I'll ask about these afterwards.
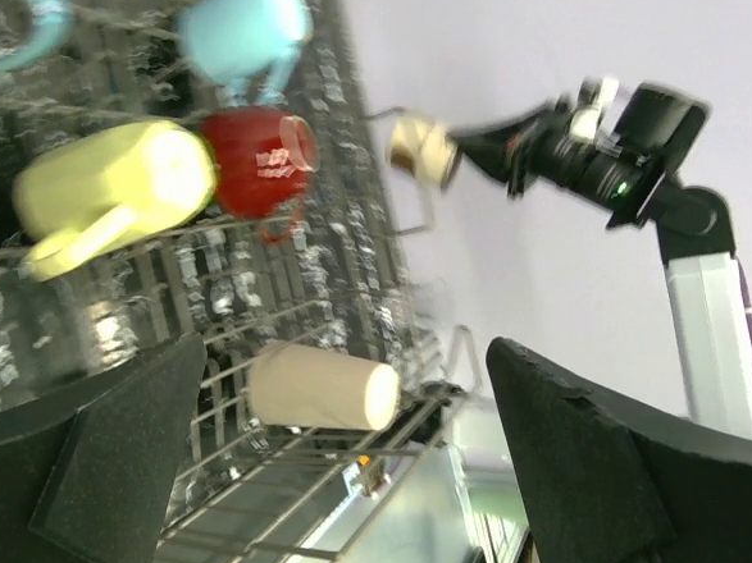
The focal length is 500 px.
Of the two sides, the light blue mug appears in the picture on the left.
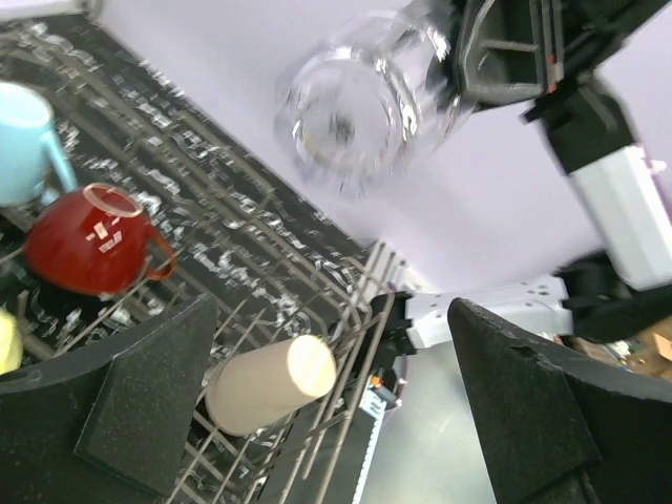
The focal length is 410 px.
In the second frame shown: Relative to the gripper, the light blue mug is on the left.
